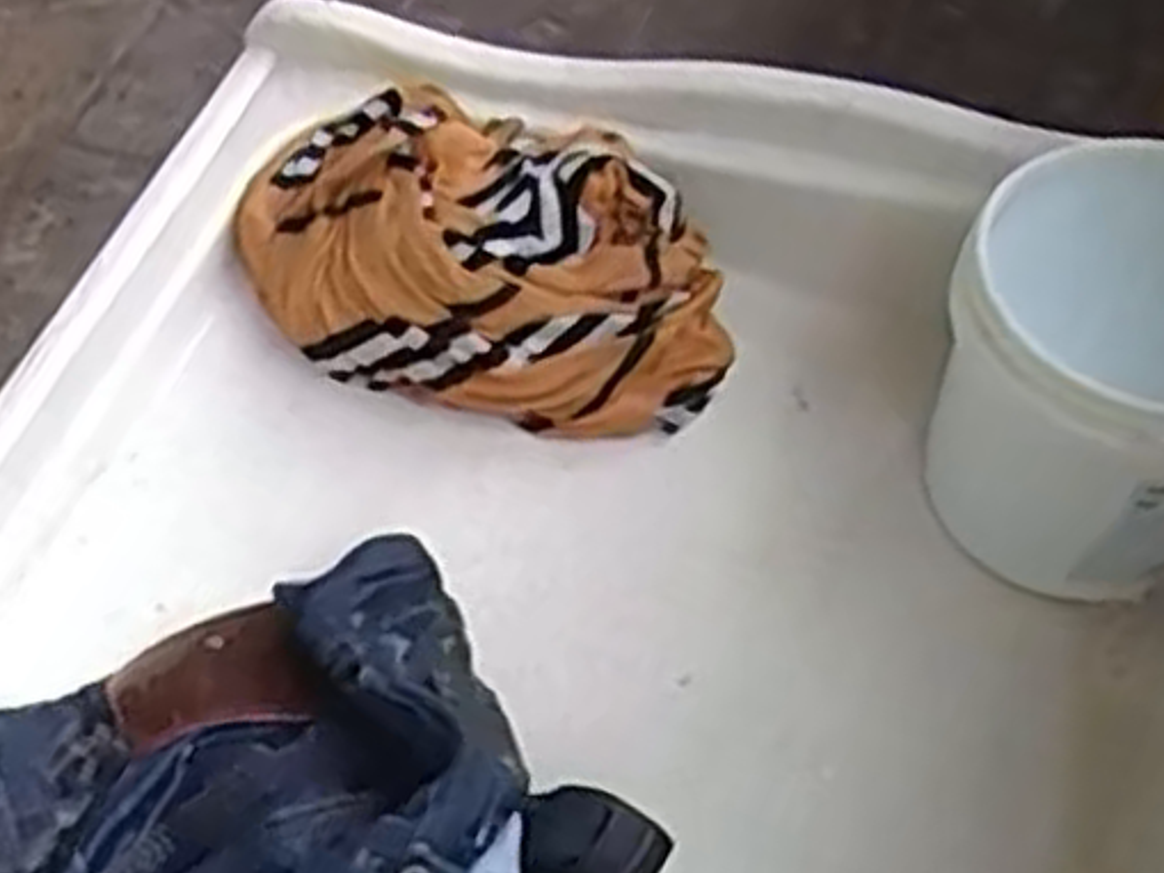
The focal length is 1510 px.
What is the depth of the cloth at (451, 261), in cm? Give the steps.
Opposite edges: (232, 217), (733, 345)
Physical span ≈ 20.3 cm
Span in the image = √((733 − 232)² + (345 − 217)²) = 517 px
Depth = focal length × physical span ÷ span in the image = 1510 × 20.3 ÷ 517 = 59.3 cm
